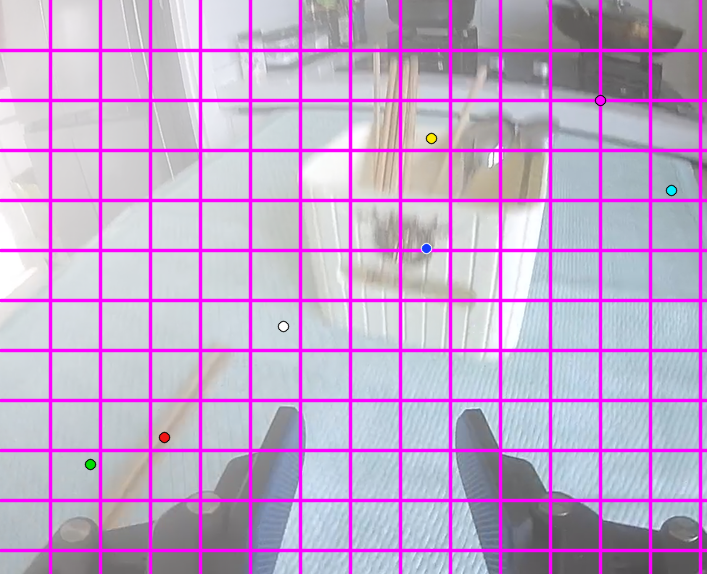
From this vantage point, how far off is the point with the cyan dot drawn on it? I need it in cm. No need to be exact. Approx. 50 cm
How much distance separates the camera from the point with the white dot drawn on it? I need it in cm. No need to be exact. Approx. 36 cm
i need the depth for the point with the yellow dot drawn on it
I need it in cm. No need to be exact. Approx. 35 cm
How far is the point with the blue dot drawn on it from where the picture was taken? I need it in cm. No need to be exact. Approx. 27 cm
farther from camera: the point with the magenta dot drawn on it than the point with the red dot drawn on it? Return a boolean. True
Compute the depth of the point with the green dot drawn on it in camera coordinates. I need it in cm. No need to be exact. Approx. 26 cm
